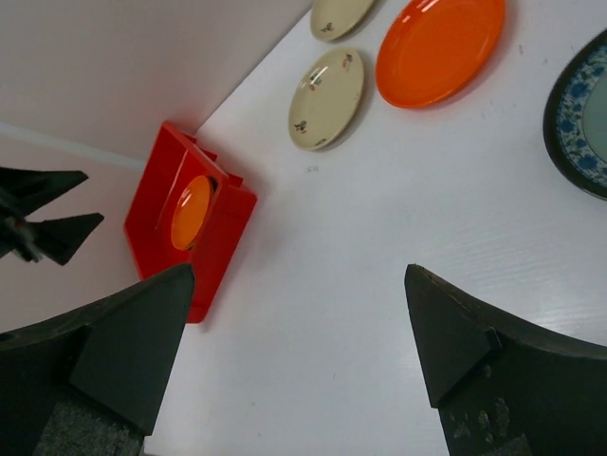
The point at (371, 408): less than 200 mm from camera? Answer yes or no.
No.
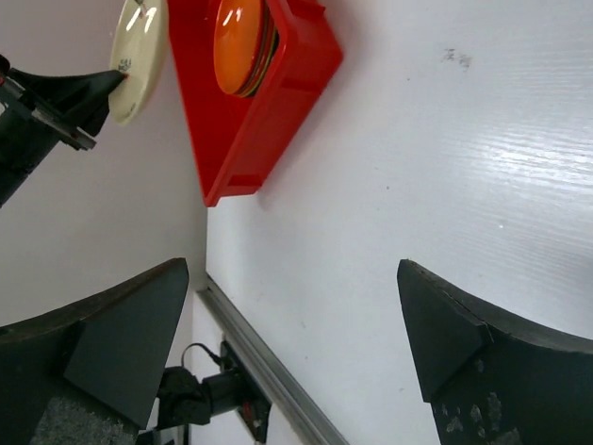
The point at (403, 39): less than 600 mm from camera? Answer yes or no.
Yes.
